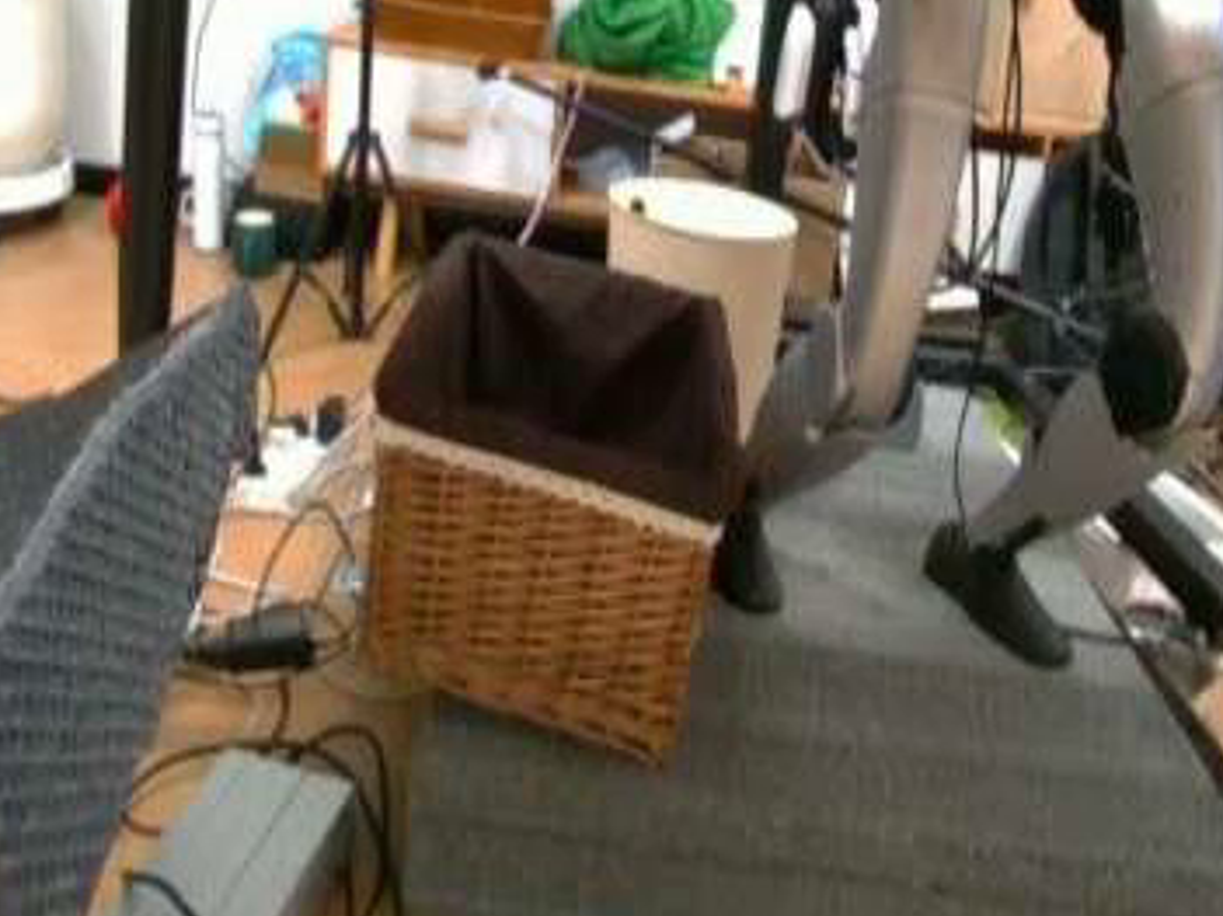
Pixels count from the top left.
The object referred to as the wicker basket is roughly 286 mm long.
